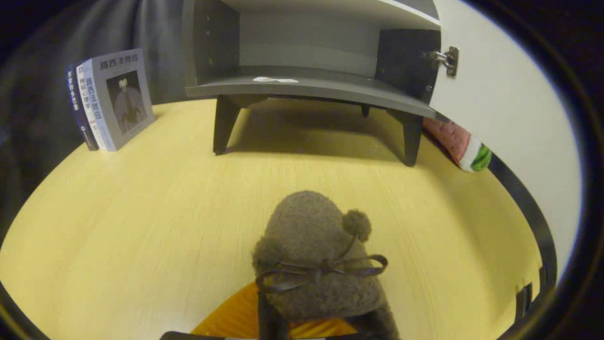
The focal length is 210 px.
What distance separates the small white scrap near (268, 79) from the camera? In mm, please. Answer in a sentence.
Its depth is about 265 millimeters.

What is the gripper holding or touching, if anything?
A fuzzy grey-brown item with a bow

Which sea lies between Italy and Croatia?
The Adriatic Sea lies between Italy and Croatia.

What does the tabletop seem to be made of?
Light wood or wood-look laminate

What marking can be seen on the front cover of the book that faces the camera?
It has a dark picture with a pale figure on it, with a line of large characters above.

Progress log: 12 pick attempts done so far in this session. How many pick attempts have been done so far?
12 pick attempts

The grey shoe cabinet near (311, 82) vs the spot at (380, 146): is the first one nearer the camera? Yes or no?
Yes

